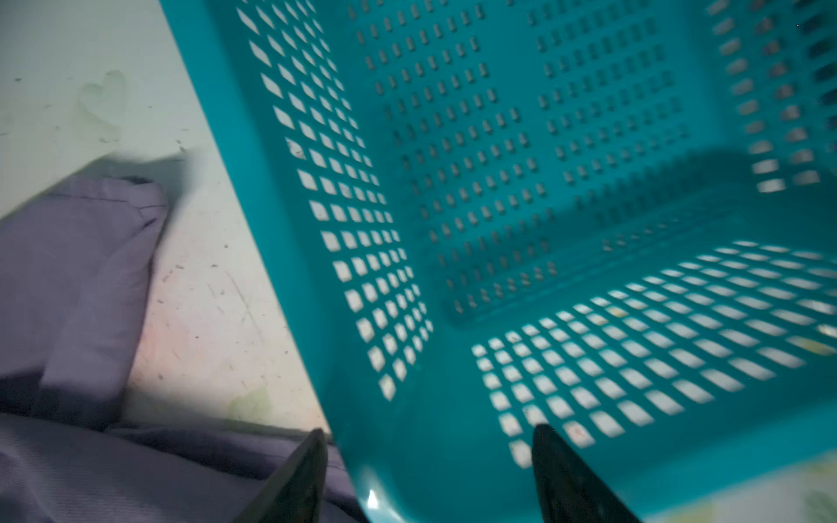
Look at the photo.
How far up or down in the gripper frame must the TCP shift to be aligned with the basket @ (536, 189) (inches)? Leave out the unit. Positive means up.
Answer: 1.8
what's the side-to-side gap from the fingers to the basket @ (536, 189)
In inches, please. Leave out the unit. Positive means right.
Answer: 2.9
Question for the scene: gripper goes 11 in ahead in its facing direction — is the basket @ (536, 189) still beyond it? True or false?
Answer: false
